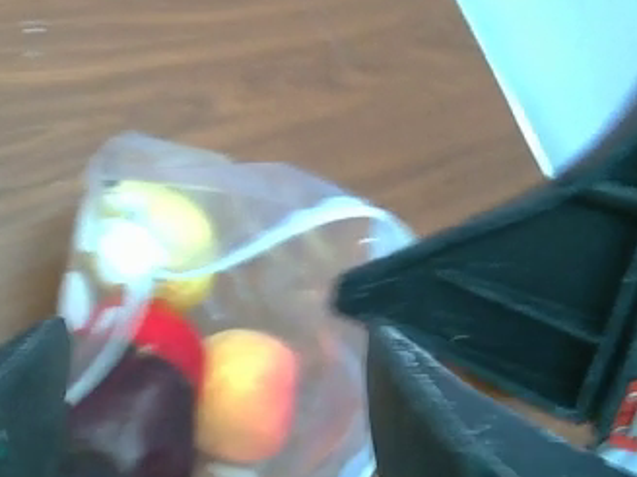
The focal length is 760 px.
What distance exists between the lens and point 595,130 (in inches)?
30.70

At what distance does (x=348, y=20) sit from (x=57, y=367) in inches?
23.46

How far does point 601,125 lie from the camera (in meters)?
0.77

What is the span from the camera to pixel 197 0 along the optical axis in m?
0.60

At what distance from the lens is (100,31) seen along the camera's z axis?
54.4 cm

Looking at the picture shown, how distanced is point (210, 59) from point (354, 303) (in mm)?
397

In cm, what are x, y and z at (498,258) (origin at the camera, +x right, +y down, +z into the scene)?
(5.1, 0.6, 22.4)

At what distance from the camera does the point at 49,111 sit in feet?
1.65

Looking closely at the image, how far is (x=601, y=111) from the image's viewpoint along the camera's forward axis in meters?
0.77

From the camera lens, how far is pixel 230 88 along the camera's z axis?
590 mm

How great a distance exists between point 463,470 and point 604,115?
747 mm

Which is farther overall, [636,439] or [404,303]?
[404,303]

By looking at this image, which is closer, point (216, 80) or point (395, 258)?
point (395, 258)

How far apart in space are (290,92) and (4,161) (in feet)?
0.79

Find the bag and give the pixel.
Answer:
(206, 328)

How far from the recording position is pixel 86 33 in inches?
21.15

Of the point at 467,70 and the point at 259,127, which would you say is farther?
the point at 467,70

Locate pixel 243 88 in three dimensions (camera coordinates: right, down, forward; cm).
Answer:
(-6.0, -12.0, 59.7)
